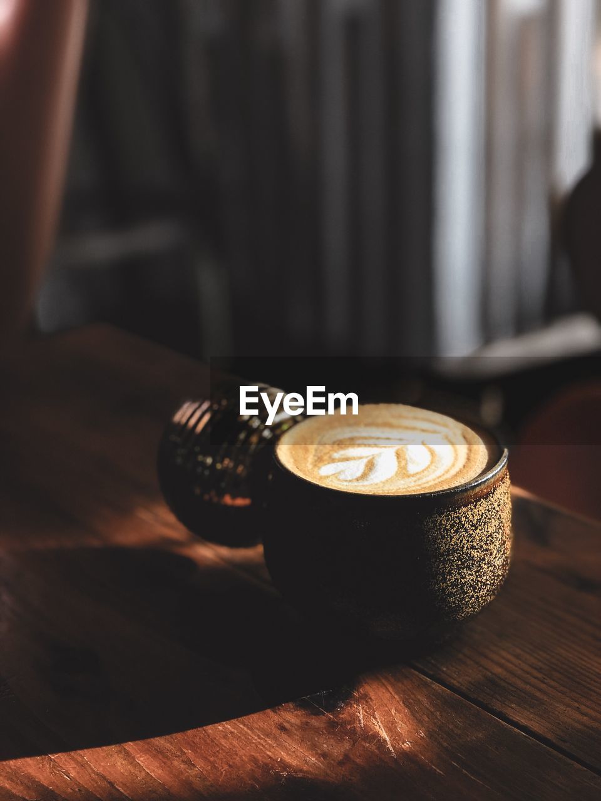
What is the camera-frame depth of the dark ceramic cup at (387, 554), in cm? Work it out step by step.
Edge pixels: (262, 540), (513, 540)
True span parallel to the image plane ≈ 9.2 cm
Apparent span = 513 - 262 = 251 px
Focal length ≈ 880 px
Distance from the camera = focal length · true span / apparent span = 880 · 9.2 / 251 = 32.3 cm
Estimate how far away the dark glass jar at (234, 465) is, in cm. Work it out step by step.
Edge pixels: (247, 385), (203, 540)
True span parallel to the image plane ≈ 7.5 cm
Apparent span = √((247 - 203)² + (540 - 385)²) = 161 px
Distance from the camera = focal length · true span / apparent span = 880 · 7.5 / 161 = 41.0 cm
